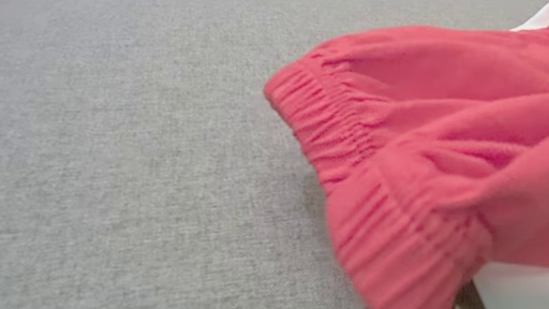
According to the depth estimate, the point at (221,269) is 6.2 inches from the camera.
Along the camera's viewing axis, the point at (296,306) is 5.7 inches out.
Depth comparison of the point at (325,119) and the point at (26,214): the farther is the point at (26,214).
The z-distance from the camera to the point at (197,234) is 6.7 inches.
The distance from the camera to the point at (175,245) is 6.6 inches.
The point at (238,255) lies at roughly 6.4 inches from the camera.
